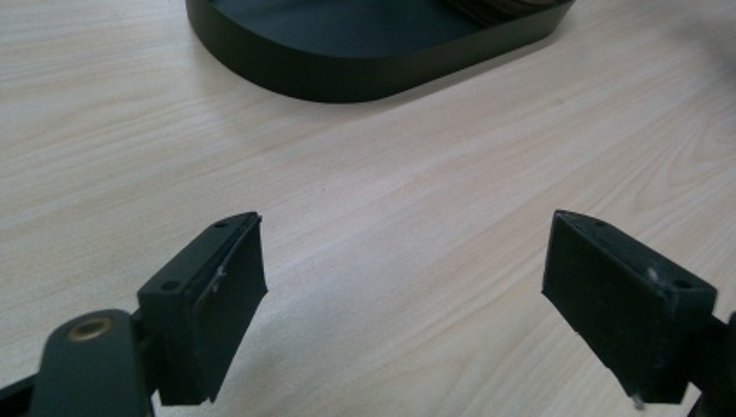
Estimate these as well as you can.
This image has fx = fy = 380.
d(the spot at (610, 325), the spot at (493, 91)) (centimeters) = 18.9
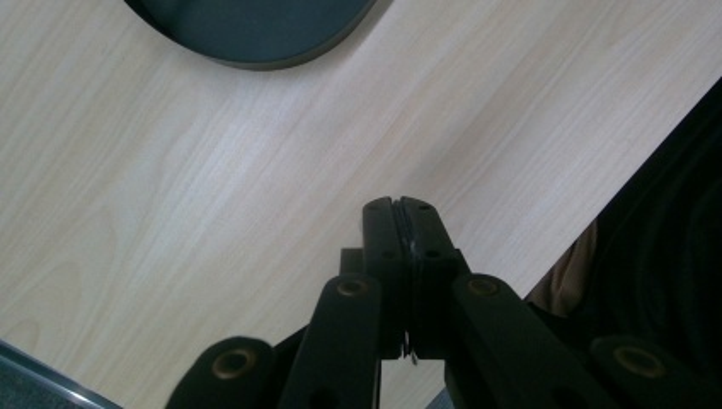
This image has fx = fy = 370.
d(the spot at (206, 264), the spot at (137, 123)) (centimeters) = 9.5
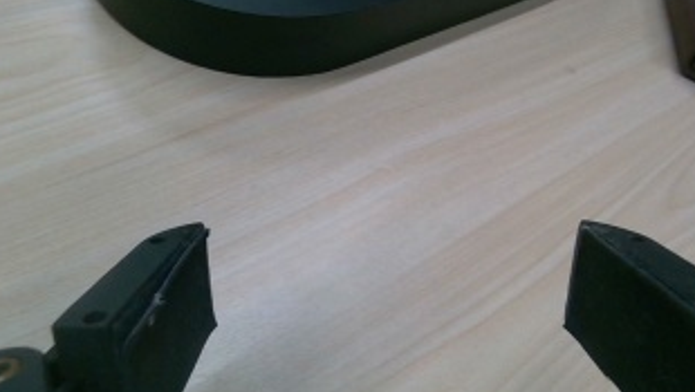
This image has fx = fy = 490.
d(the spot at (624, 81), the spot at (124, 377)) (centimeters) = 26.8
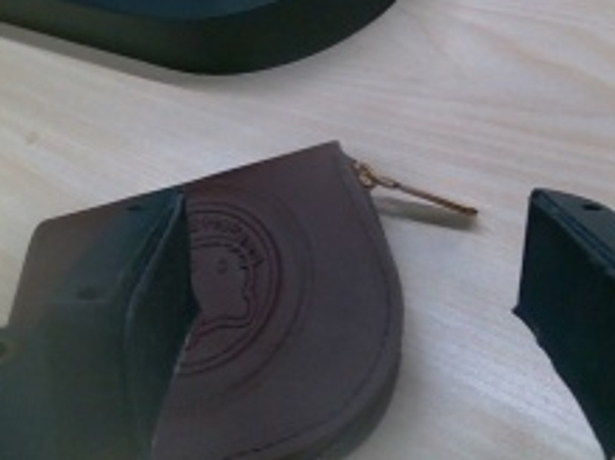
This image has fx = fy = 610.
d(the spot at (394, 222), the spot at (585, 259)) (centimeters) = 10.6
